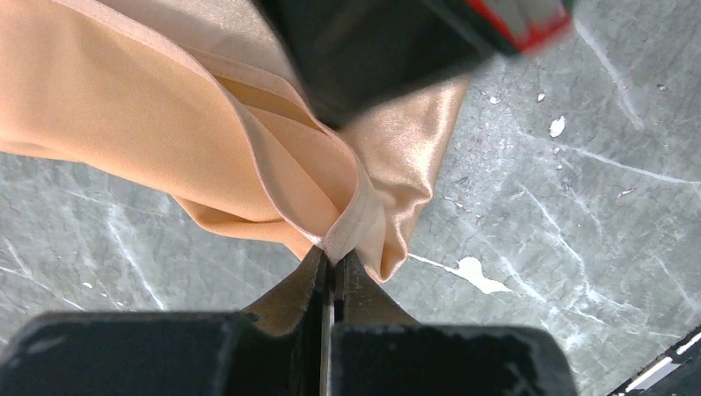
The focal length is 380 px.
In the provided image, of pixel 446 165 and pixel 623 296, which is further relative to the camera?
pixel 623 296

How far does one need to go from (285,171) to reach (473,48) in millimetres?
101

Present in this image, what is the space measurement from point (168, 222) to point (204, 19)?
103mm

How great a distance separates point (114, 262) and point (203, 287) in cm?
5.1

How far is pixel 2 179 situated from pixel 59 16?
3.95 inches

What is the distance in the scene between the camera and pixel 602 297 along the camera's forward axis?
195 millimetres

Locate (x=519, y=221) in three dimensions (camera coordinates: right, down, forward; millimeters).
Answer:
(79, 11, 177)

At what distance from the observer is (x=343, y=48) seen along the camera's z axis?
0.099 meters

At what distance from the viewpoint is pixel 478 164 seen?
6.50 inches

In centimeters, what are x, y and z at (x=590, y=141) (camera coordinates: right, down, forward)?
(9.9, -2.3, 15.5)

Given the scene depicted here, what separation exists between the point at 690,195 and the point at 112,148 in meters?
0.247

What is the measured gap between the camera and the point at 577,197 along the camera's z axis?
0.168 metres

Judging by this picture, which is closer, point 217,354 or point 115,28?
point 217,354

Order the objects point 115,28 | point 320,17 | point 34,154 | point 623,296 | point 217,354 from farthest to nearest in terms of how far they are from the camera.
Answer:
point 623,296
point 34,154
point 115,28
point 320,17
point 217,354

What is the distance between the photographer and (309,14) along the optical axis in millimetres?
94

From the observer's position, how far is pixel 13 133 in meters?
0.156

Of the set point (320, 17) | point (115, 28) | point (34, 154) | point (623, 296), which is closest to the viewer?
point (320, 17)

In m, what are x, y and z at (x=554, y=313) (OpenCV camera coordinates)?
(0.111, 0.063, 0.204)

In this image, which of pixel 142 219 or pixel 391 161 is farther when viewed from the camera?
pixel 142 219

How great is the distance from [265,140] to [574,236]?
14.9 centimetres

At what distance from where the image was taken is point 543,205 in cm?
17.2

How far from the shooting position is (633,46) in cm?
13.7

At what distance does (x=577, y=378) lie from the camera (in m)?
0.227
